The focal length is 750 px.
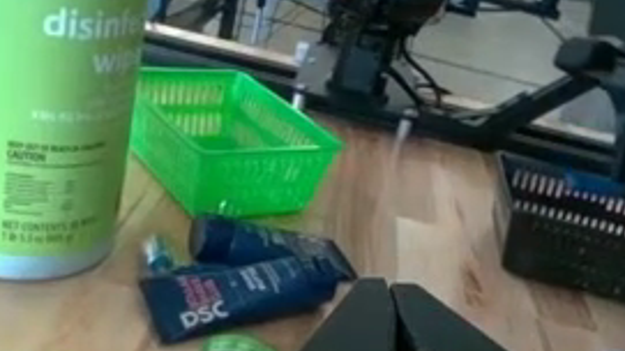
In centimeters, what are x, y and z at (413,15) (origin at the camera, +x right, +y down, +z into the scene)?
(9.8, -15.4, 72.7)

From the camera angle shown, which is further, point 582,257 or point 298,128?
point 298,128

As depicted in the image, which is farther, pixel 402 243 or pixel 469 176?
pixel 469 176

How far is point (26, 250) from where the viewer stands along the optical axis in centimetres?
38.8

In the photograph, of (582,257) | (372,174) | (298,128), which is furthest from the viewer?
(372,174)

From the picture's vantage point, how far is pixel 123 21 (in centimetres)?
36.1

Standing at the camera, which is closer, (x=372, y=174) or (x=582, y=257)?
(x=582, y=257)

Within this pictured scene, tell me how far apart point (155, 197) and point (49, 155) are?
6.05 inches

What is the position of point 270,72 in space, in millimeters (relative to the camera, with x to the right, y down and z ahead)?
(-46, -114, 838)

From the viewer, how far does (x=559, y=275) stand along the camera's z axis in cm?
52.1

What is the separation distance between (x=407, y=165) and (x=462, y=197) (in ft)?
0.219

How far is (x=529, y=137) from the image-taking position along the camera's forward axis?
795mm

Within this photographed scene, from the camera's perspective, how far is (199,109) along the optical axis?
625 millimetres

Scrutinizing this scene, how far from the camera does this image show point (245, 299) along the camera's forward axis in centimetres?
39.9

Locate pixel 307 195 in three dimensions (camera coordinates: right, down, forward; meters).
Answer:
(-0.003, 0.014, 0.535)

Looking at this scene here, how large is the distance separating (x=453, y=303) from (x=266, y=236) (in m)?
0.128

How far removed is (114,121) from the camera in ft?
1.269

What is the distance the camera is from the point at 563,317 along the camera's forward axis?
0.487 meters

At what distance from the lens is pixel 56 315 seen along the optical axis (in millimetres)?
378

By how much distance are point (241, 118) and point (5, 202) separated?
28.6 cm

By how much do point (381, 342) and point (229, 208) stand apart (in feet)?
1.415

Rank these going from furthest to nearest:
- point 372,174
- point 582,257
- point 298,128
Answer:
1. point 372,174
2. point 298,128
3. point 582,257

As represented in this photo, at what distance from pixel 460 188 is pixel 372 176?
0.272 feet
